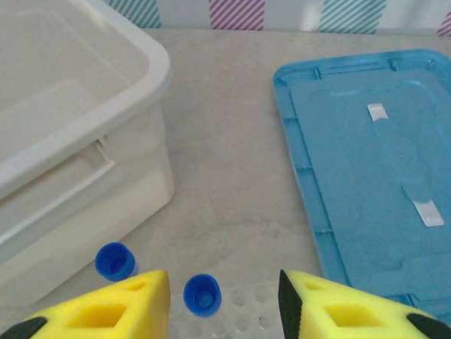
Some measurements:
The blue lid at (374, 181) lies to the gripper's right.
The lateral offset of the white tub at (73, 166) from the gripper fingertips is 3.4 inches to the left.
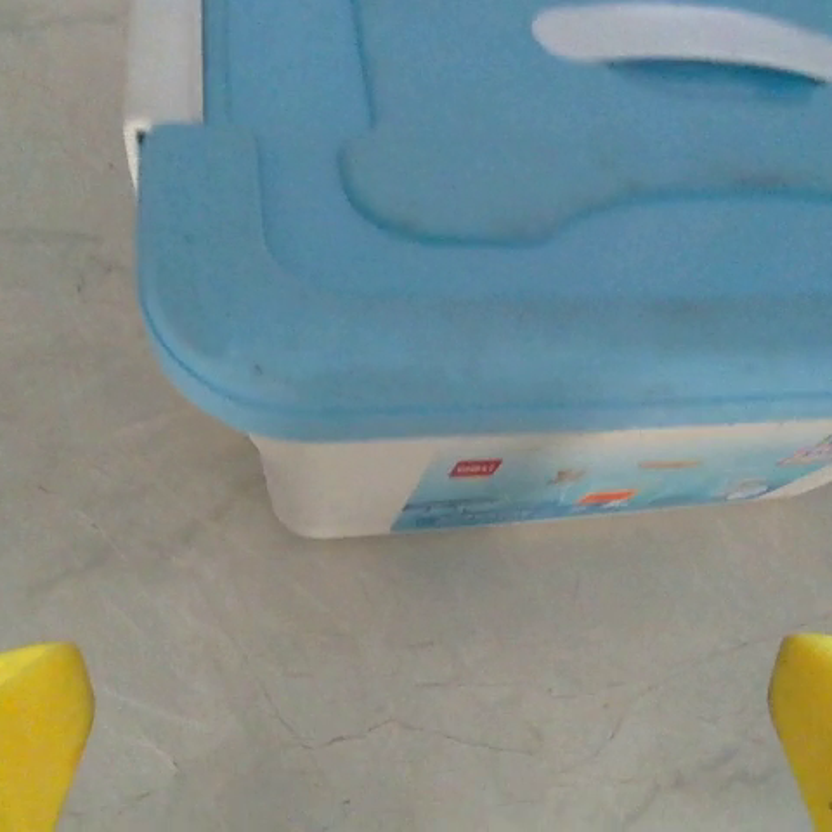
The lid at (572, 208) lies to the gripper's right.
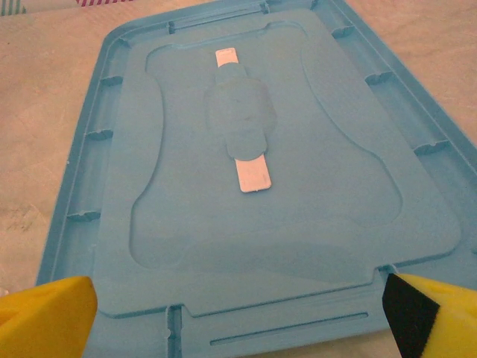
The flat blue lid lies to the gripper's right.
